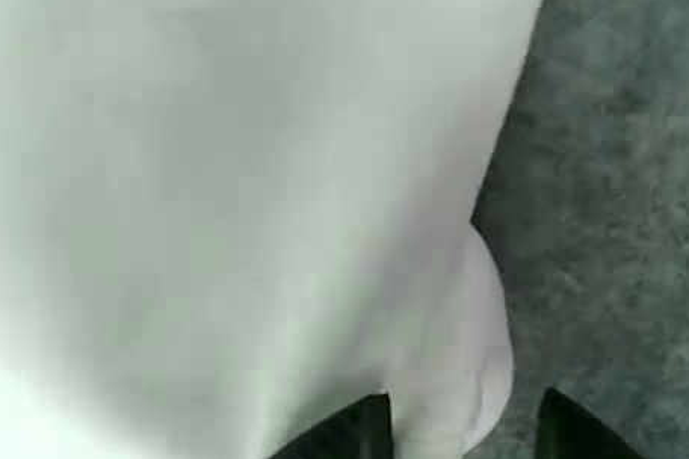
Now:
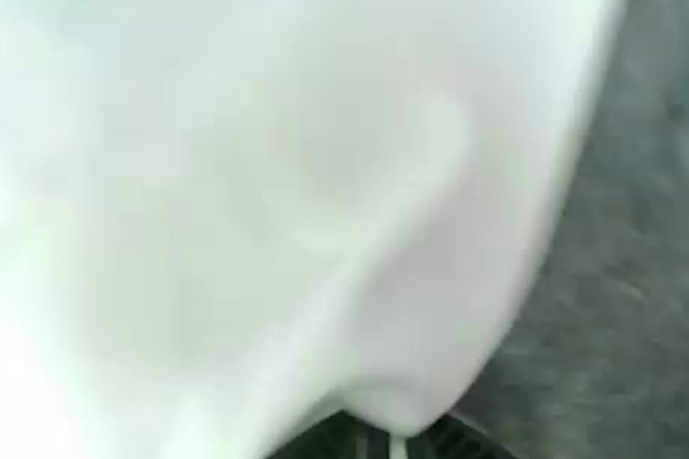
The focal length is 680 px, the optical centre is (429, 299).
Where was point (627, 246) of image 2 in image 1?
[573, 237]
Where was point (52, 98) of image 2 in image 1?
out of view
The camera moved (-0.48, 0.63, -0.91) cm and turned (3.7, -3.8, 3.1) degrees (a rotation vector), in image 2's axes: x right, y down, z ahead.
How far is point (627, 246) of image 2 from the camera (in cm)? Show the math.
In image 1: (573, 237)
Lens distortion: small
Without the rotation = (573, 237) rotated by (-3.7, 3.8, -3.1) degrees = (618, 271)
Shift in y = 271 - 246 = 25 px
Pixels from centre = 271 - 299 = -28 px
Depth = (focal length * move down - pixels from centre * move ahead) / shift = (680 * 0.63 - (-28) * (-0.91)) / 25 = (428.4 - 25.48) / 25 = 402.92 / 25 = 16.1 cm
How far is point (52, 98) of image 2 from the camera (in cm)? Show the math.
In image 1: out of view, so can't triangulate
Depth by eye: about 13.4 cm
